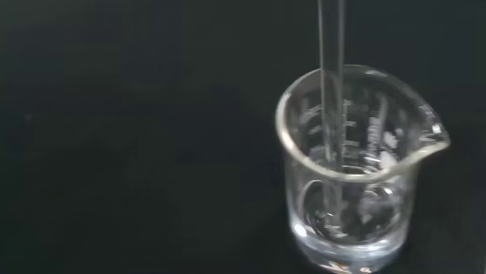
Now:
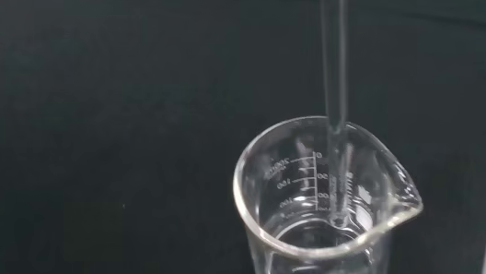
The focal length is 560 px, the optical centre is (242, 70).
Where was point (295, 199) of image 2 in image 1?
[324, 146]
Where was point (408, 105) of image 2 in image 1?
[422, 68]
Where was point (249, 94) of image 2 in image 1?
[271, 58]
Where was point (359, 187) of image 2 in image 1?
[385, 133]
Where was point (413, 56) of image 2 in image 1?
[426, 24]
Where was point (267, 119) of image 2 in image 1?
[289, 81]
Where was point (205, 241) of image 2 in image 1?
[236, 188]
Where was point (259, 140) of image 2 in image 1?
[298, 85]
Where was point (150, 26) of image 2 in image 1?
out of view
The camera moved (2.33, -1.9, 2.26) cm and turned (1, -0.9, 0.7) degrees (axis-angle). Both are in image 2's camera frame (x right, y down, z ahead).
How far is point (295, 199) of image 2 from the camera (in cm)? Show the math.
Match in image 1: (324, 146)
Lens distortion: small
Without the rotation = (324, 146) rotated by (-1, 0.9, -0.7) degrees = (334, 155)
Shift in y = 155 − 199 = -44 px
Pixels from centre = 155 − 70 = 85 px
Depth = (focal length × move down − pixels from centre × move ahead) ÷ shift = (560 × (-1.9) − 85 × 2.26) ÷ (-44) = (-1064 − 192.1) ÷ (-44) = -1256.1 ÷ (-44) = 28.5 cm
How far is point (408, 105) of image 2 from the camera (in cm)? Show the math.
Match in image 1: (422, 68)
Lens distortion: small
Without the rotation = (422, 68) rotated by (-1, 0.9, -0.7) degrees = (432, 76)
Shift in y = 76 − 105 = -29 px
Pixels from centre = 76 − 70 = 6 px
Depth = (focal length × move down − pixels from centre × move ahead) ÷ shift = (560 × (-1.9) − 6 × 2.26) ÷ (-29) = (-1064 − 13.56) ÷ (-29) = -1077.56 ÷ (-29) = 37.2 cm
